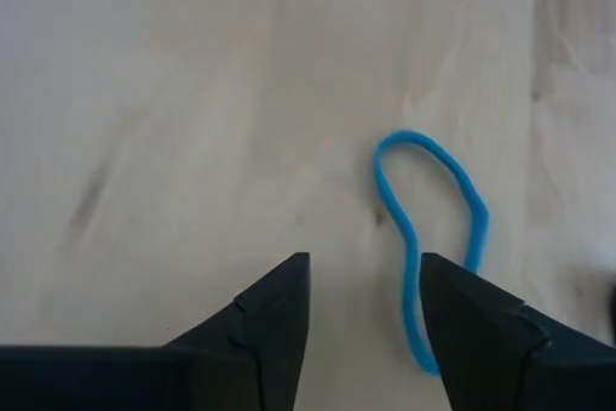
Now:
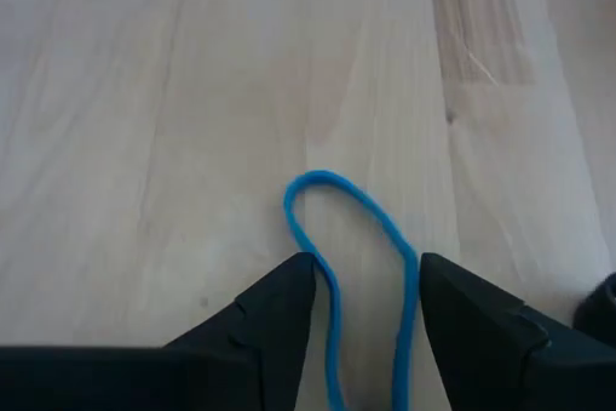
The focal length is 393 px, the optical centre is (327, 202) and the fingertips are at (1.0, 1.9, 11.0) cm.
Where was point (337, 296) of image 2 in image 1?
[414, 244]
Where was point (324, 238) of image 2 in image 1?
[407, 186]
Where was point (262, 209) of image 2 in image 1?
[356, 153]
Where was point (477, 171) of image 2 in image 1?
[550, 147]
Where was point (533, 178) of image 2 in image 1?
[598, 161]
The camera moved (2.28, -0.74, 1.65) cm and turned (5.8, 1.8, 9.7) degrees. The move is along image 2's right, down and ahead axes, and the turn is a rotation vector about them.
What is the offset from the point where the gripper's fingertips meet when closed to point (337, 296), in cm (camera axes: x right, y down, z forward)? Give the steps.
Match in image 1: (414, 244)
Lens distortion: small
Without the rotation = (414, 244) rotated by (-5.8, -1.8, -9.7) degrees = (412, 270)
Parallax in x = 412 - 337 = 75 px
Pixels from centre = 412 - 327 = 85 px
Depth = (focal length × move right - pixels from centre × move ahead) / parallax = (393 × 2.28 - 85 × 1.65) / 75 = (896.04 - 140.25) / 75 = 755.79 / 75 = 10.1 cm
Right of the camera = (x - centre x) × depth / focal length = (337 - 327) × 10.1 / 393 = 0.3 cm
Down from the camera = (y - centre y) × depth / focal length = (296 - 202) × 10.1 / 393 = 2.4 cm
From the fingertips = (right, down, depth) - fingertips = (0.3, 2.4, 10.1) - (1.0, 1.9, 11.0) = (-0.7, 0.5, -0.9) cm
Between the fingers? yes
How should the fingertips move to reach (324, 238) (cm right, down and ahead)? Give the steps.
Match in image 1: (407, 186)
Lens distortion: small
Without the rotation = (407, 186) rotated by (-5.8, -1.8, -9.7) degrees = (394, 213)
Parallax in x = 394 - 324 = 70 px
Pixels from centre = 394 - 327 = 67 px
Depth = (focal length × move right - pixels from centre × move ahead) / parallax = (393 × 2.28 - 67 × 1.65) / 70 = (896.04 - 110.55) / 70 = 785.49 / 70 = 11.2 cm
Right of the camera = (x - centre x) × depth / focal length = (324 - 327) × 11.2 / 393 = -0.1 cm
Down from the camera = (y - centre y) × depth / focal length = (238 - 202) × 11.2 / 393 = 1.0 cm
From the fingertips = (right, down, depth) - fingertips = (-0.1, 1.0, 11.2) - (1.0, 1.9, 11.0) = (-1.1, -0.9, 0.2) cm
Between the fingers? maybe
